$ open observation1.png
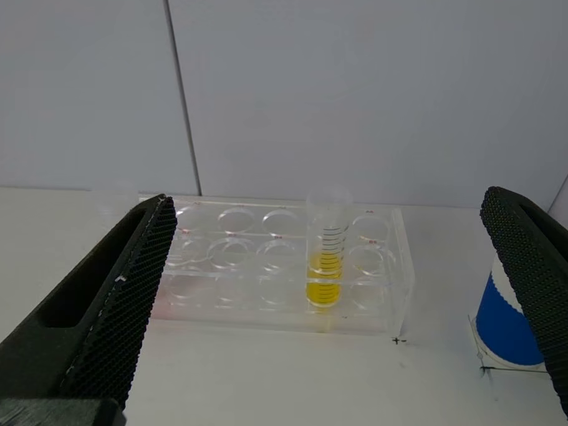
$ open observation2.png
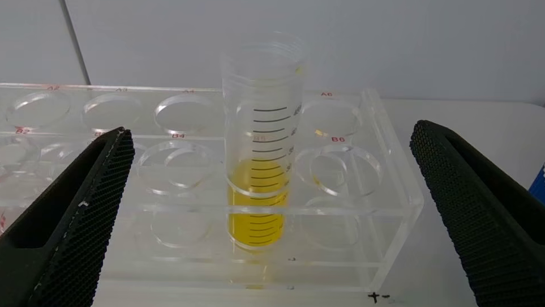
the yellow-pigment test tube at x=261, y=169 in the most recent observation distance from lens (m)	0.140
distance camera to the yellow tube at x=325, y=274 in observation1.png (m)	0.288
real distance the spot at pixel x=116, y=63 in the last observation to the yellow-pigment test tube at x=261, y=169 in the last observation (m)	0.211
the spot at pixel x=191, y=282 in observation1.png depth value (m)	0.354
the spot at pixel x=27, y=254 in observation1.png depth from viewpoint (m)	0.401
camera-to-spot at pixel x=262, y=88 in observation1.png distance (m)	0.384
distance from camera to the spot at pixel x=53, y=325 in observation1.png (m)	0.081
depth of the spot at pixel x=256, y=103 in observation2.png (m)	0.122
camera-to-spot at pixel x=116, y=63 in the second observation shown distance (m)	0.292
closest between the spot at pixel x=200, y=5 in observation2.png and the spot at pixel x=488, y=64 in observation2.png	spot at pixel x=200, y=5 in observation2.png
